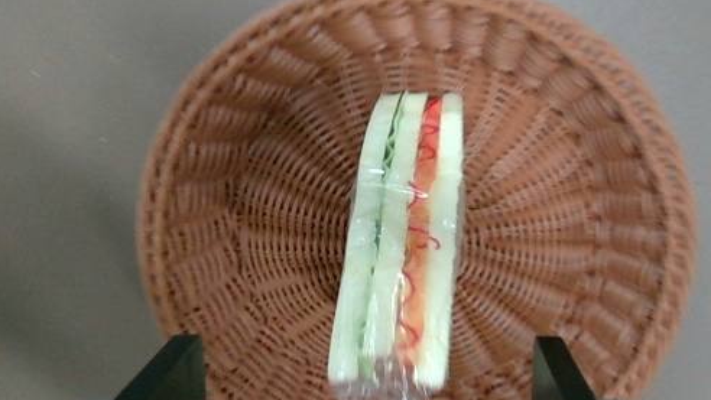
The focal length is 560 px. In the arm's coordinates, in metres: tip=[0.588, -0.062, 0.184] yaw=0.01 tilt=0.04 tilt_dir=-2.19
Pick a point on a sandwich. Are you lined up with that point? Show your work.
Sandwich: at (402, 251)
Where the gripper would land: (390, 244)
Gap right in the image ≈ 0.005 m
Gap up in the image ≈ -0.003 m
Image right, in the arm's axes = (cos(yaw), sin(yaw)) = (cos(0.01), sin(0.01)) = (1.000, 0.010)
Image up, in the arm's axes = (-sin(yaw), cos(yaw)) = (-0.010, 1.000)
Move = gap right * image right + gap up * image up = 0.005 * (1.000, 0.010) + (-0.003) * (-0.010, 1.000) = (0.005, -0.003) m
New position = tip + move = (0.588, -0.062) + (0.005, -0.003) = (0.593, -0.065) m
Distance to move = sqrt(0.005^2 + (-0.003)^2) = 0.006 m
Lined up (within 0.02 m)? 0.006 < 0.02, so yes
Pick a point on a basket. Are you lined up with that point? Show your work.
Basket: at (230, 174)
Where the gripper would land: (390, 244)
Gap right in the image ≈ -0.099 m
Gap up in the image ≈ 0.015 m
Image right, in the arm's axes = (cos(yaw), sin(yaw)) = (cos(0.01), sin(0.01)) = (1.000, 0.010)
Image up, in the arm's axes = (-sin(yaw), cos(yaw)) = (-0.010, 1.000)
Move = gap right * image right + gap up * image up = -0.099 * (1.000, 0.010) + 0.015 * (-0.010, 1.000) = (-0.099, 0.014) m
New position = tip + move = (0.588, -0.062) + (-0.099, 0.014) = (0.489, -0.048) m
Distance to move = sqrt((-0.099)^2 + 0.014^2) = 0.100 m
Lined up (within 0.02 m)? 0.100 >= 0.02, so no
